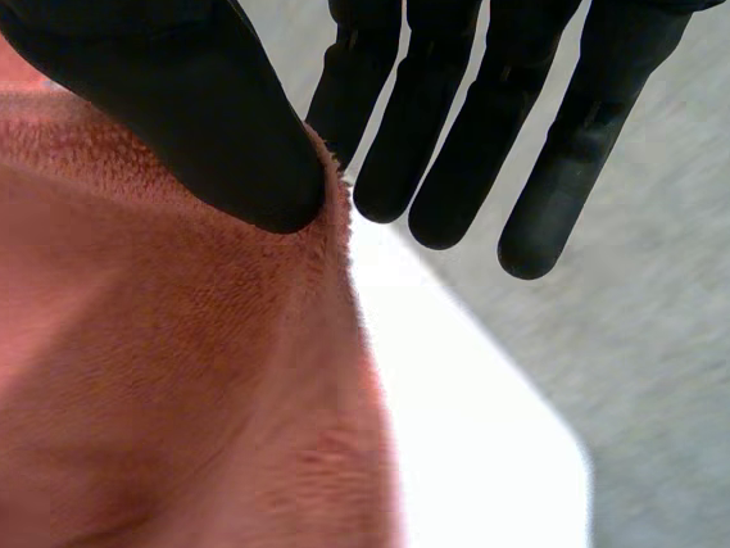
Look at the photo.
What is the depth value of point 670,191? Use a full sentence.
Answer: Point 670,191 appears at a camera distance of 59.1 centimeters.
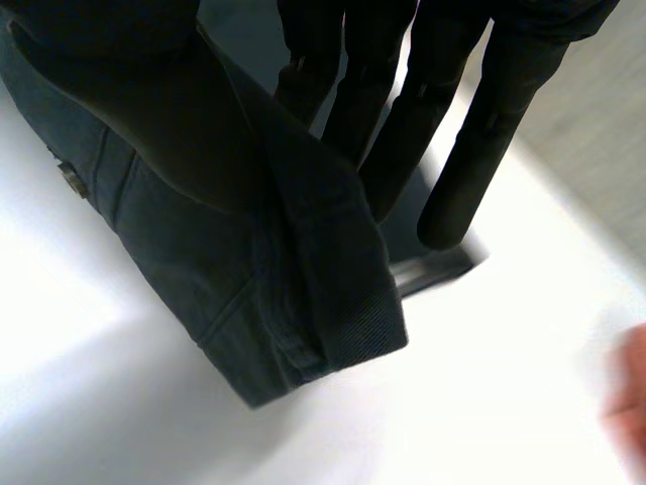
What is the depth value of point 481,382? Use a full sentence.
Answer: Point 481,382 appears at a camera distance of 30.6 centimeters.
